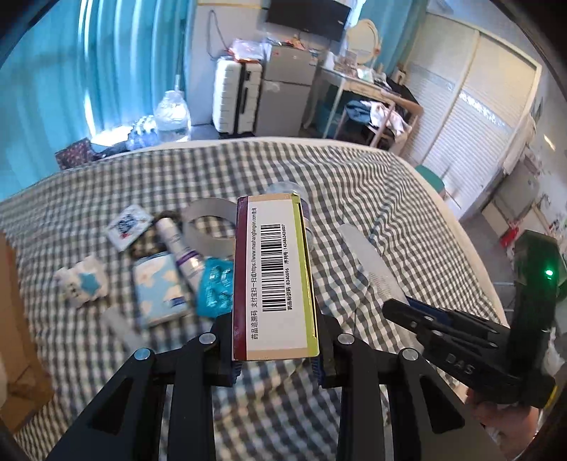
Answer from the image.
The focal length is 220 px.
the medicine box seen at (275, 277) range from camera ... 8.5 centimeters.
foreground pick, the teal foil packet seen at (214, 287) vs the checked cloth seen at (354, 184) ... The teal foil packet.
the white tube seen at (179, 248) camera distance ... 23.9 centimeters.
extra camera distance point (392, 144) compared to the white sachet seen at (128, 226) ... 115.2 centimeters.
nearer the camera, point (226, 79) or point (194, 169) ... Point (194, 169).
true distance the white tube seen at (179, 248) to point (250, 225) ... 17.4 centimeters.
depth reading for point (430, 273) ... 31.6 centimeters.
